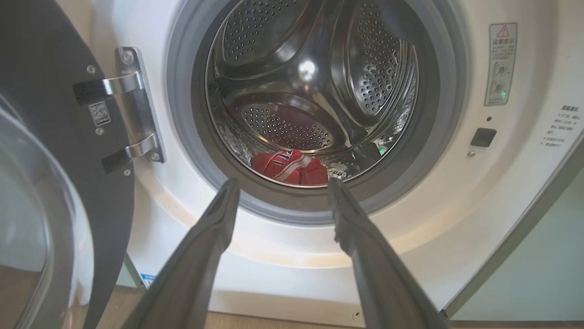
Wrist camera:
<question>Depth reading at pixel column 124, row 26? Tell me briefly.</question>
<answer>Its depth is about 8.8 inches.</answer>
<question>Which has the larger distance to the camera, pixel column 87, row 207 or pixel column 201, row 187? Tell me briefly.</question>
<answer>I think pixel column 201, row 187.</answer>
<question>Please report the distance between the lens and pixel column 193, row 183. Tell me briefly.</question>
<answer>Looks like 12.8 inches.</answer>
